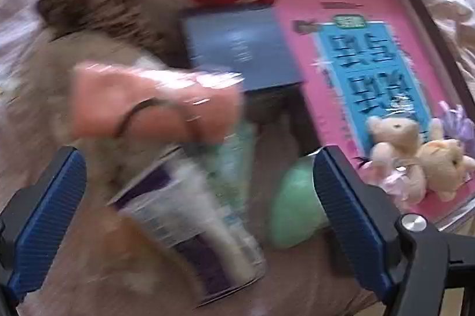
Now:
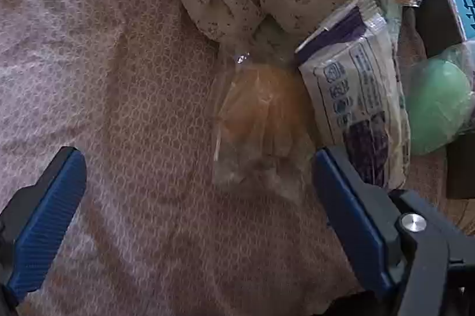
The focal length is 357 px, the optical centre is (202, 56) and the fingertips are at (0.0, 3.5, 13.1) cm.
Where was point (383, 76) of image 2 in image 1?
[194, 209]
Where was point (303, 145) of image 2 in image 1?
[143, 257]
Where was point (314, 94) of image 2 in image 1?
[137, 226]
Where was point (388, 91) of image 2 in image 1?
[204, 218]
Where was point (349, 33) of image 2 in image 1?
[156, 184]
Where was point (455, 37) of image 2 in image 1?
[316, 141]
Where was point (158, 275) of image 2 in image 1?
out of view
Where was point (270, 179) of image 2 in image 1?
[126, 278]
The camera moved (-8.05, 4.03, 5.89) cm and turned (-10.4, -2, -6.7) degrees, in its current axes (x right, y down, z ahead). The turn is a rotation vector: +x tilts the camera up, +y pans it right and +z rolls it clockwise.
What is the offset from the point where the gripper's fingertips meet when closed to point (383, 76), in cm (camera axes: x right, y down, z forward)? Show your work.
Match in image 1: (194, 209)
Lens distortion: too large to triangulate
Depth by eye ~ 13.5 cm
Right of the camera ~ 7.5 cm
Down from the camera ~ 0.8 cm
Offset = (right, down, depth) - fingertips = (7.5, 0.8, 13.5) - (0.0, 3.5, 13.1) = (7.5, -2.7, 0.4) cm
Would closing now pinch that exact spot? no
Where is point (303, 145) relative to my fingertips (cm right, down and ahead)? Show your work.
Match in image 1: (143, 257)
Lens distortion: too large to triangulate
Depth by eye ~ 14.2 cm
Right of the camera ~ 4.2 cm
Down from the camera ~ 3.7 cm
Offset = (right, down, depth) - fingertips = (4.2, 3.7, 14.2) - (0.0, 3.5, 13.1) = (4.2, 0.2, 1.1) cm
Would closing now pinch that exact spot? maybe
